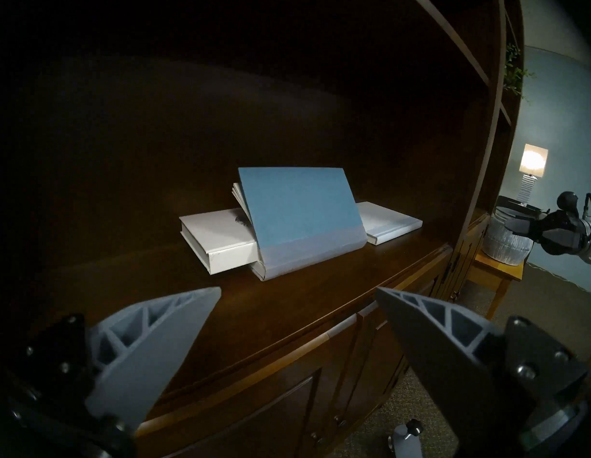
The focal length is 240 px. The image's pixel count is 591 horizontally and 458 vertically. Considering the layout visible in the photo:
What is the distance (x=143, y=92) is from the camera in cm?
30.6

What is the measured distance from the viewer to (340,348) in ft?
1.031

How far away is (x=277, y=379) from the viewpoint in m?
0.241

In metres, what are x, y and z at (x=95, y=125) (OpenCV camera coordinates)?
(-0.284, -0.147, 0.282)

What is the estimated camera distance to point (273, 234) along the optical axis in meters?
0.353

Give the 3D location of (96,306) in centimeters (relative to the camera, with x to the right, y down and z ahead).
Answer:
(-24.7, 9.7, 25.3)

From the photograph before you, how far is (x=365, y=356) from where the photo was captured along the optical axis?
1.324 feet

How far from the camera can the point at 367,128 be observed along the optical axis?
646 mm

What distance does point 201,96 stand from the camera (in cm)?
36.1

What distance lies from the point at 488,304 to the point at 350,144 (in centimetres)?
170.0

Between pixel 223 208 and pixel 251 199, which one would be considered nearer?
pixel 251 199

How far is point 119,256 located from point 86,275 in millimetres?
67

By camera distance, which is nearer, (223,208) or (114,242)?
(114,242)

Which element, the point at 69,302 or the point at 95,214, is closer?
the point at 69,302

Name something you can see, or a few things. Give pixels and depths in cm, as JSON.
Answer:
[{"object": "closed white book", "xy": [219, 242], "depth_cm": 33.6}]

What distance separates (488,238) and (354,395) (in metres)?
1.213

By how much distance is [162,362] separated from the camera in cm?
6.8

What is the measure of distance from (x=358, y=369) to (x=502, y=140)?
1069mm
